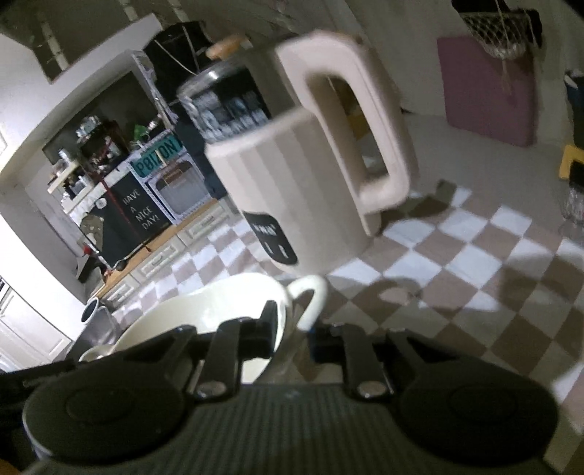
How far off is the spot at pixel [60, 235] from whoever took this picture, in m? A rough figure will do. Close to 1.74m.
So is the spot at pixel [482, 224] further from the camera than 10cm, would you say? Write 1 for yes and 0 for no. 1
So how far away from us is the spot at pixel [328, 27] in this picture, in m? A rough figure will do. 2.00m.
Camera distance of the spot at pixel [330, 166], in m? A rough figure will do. It's 0.25m away.
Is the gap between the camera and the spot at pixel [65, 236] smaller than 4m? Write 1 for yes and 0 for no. 1
